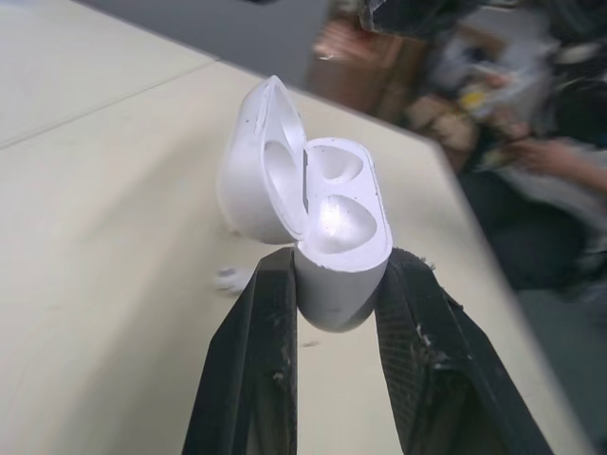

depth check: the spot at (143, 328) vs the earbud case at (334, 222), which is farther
The spot at (143, 328).

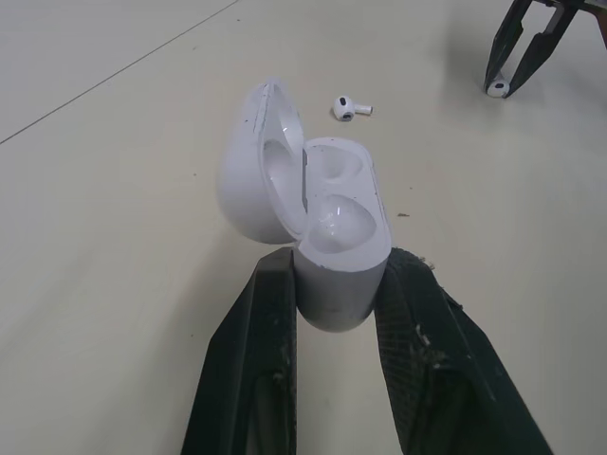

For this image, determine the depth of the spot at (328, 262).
3.0in.

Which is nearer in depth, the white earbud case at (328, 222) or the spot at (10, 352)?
The white earbud case at (328, 222).

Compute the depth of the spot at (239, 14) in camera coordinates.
12.9in.

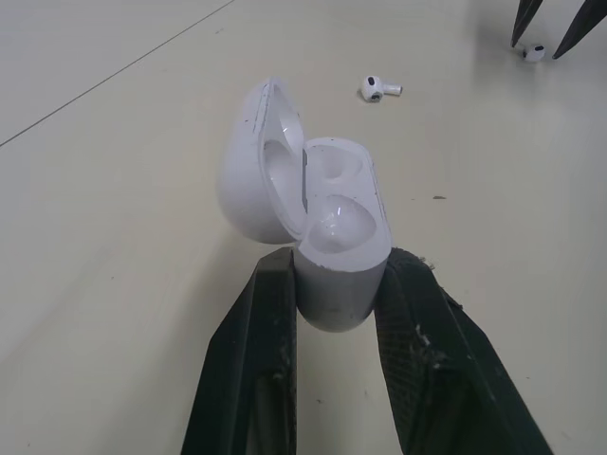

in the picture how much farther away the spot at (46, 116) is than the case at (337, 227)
5.1in.

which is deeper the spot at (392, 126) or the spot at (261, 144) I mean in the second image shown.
The spot at (392, 126).

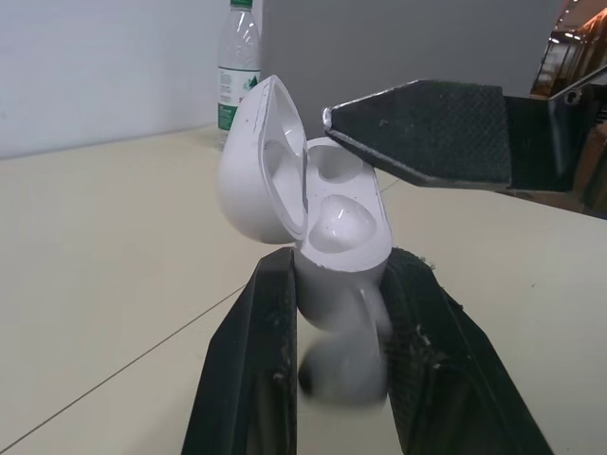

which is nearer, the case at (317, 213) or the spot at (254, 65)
The case at (317, 213).

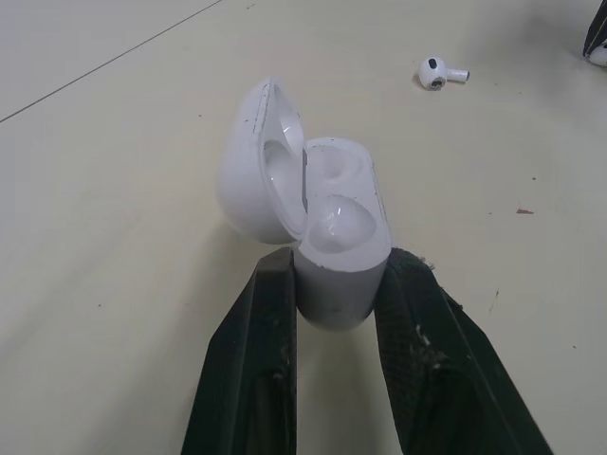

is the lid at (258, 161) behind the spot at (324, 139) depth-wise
No.

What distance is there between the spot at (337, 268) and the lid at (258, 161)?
1.0in.

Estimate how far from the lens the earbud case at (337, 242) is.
3.1in.

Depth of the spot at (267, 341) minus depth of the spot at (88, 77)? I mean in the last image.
-5.8in.

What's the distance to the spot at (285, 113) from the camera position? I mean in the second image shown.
3.9in.

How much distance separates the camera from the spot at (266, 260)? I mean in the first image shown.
3.3in.

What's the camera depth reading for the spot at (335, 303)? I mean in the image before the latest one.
3.0in.

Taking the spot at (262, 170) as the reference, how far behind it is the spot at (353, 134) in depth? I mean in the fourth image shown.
0.8in.

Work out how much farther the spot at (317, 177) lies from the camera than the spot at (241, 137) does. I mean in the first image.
0.9in.

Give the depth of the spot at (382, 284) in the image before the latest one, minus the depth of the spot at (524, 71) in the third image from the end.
-8.3in.

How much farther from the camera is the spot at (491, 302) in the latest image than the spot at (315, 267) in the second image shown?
2.3in.

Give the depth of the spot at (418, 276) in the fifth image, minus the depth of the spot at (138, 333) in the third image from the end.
-2.7in.

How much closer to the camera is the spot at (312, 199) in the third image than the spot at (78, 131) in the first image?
7.8in.

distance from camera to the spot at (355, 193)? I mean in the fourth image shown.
3.3in.

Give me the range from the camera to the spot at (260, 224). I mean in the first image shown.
2.9in.

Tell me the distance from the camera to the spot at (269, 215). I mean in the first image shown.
2.8in.

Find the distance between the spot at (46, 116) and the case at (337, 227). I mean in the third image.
8.4in.

